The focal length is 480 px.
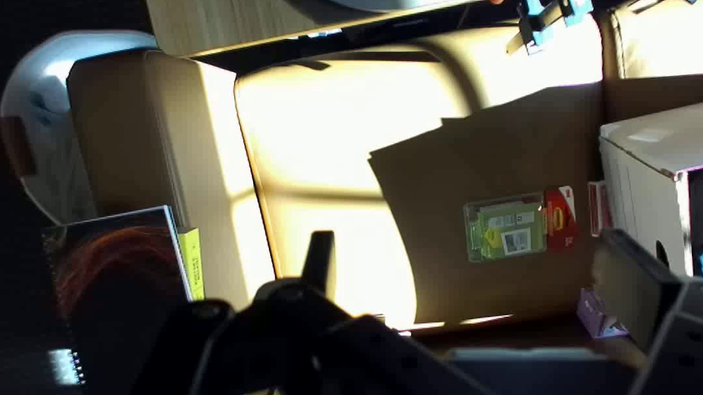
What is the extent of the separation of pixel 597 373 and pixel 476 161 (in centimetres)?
65.5

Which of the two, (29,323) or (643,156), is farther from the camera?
(29,323)

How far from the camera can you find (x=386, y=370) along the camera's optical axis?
0.273ft

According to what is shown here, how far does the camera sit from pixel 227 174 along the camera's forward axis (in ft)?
2.31

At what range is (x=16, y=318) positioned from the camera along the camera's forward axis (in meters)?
1.26

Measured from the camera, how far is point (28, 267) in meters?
1.24

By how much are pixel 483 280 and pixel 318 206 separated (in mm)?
291

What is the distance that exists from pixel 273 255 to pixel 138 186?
11.26 inches

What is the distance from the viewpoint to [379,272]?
2.557 ft

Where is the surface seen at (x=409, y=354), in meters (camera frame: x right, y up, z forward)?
(0.011, -0.029, 0.087)

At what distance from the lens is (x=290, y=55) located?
78.3 cm

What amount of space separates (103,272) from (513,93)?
595mm

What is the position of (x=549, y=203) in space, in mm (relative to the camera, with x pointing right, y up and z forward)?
(305, -9, 722)

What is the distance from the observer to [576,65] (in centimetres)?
71.2

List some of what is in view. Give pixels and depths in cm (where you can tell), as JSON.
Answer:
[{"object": "couch seat", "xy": [322, 121], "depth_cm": 74.8}, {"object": "purple carton", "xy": [601, 316]}, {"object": "box", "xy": [647, 206], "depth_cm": 56.2}, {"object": "green-and-red package", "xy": [513, 227], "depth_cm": 72.8}]

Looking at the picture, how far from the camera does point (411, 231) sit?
0.75 meters

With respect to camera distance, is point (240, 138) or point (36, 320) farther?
point (36, 320)

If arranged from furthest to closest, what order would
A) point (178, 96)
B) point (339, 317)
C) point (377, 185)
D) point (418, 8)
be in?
point (377, 185), point (178, 96), point (418, 8), point (339, 317)
